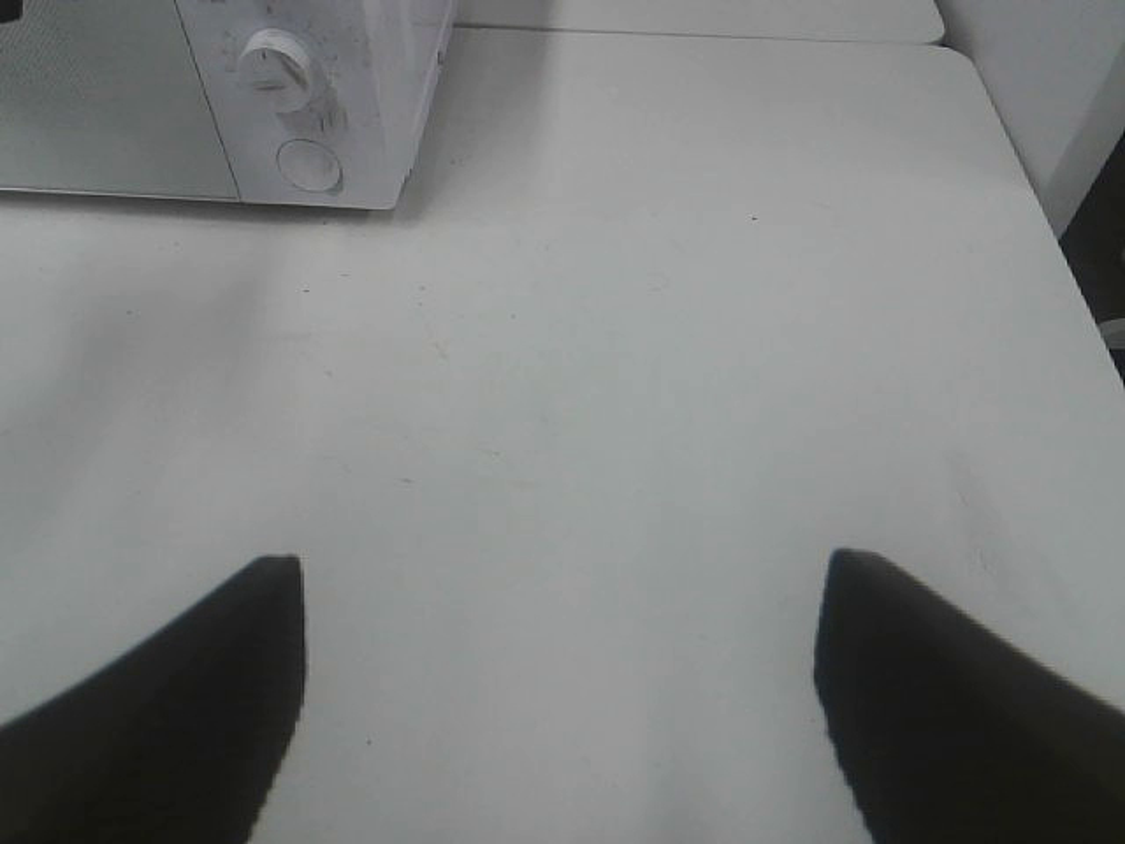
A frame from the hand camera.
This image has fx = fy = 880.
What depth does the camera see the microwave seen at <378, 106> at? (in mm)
The z-distance from the camera to the microwave seen at <378, 106> is 470 millimeters.
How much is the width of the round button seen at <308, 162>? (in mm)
The round button seen at <308, 162> has a width of 35 millimeters.
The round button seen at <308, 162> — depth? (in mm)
The distance between the lens and the round button seen at <308, 162> is 499 millimeters.
